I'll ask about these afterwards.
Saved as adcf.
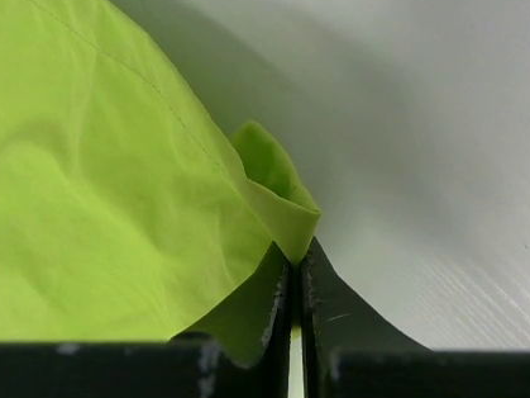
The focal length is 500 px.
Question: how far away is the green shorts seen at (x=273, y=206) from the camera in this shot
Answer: around 16.5 cm

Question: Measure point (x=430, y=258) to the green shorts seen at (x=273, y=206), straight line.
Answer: around 6.8 cm

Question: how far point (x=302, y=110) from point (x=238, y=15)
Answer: around 4.6 cm

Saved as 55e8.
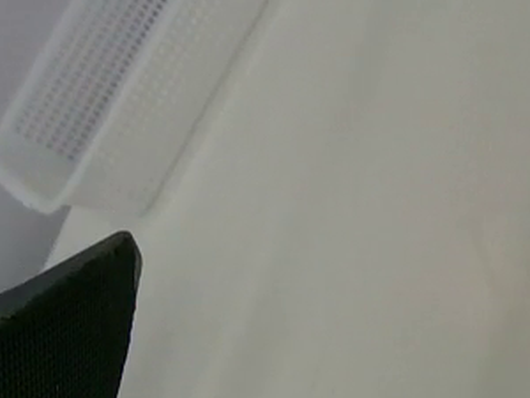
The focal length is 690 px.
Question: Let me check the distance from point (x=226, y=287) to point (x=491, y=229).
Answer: around 25.6 cm

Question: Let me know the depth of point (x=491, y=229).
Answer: around 43.5 cm

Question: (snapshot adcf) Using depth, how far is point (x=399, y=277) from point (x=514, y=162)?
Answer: around 6.4 cm

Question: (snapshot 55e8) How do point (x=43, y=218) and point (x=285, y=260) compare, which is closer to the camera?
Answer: point (x=285, y=260)

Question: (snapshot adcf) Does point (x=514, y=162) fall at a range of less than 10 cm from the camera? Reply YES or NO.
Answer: NO

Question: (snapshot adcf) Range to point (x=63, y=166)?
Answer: around 27.1 cm

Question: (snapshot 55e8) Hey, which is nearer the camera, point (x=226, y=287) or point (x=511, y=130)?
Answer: point (x=511, y=130)

